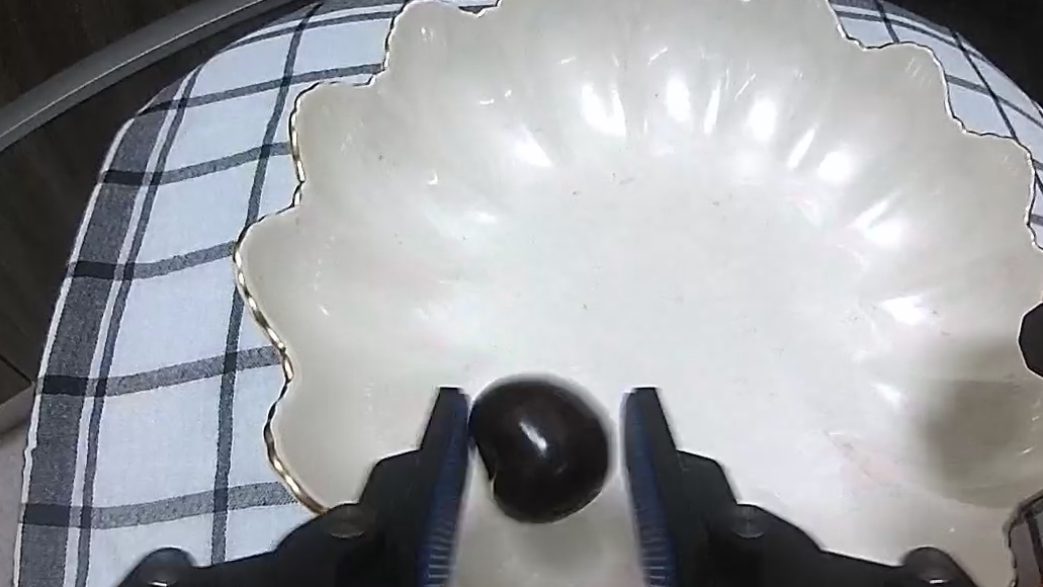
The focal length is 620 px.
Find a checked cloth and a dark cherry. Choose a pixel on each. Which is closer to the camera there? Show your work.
Checked cloth: pixel (157, 384), depth ~ 20.1 cm
Dark cherry: pixel (539, 438), depth ~ 10.6 cm
Depths: 10.6 < 20.1
Closer to the camera: dark cherry
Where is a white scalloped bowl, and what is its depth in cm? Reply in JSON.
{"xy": [668, 183], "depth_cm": 26.1}
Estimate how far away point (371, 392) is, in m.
0.175
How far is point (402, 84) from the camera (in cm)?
22.7
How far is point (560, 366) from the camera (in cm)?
21.1
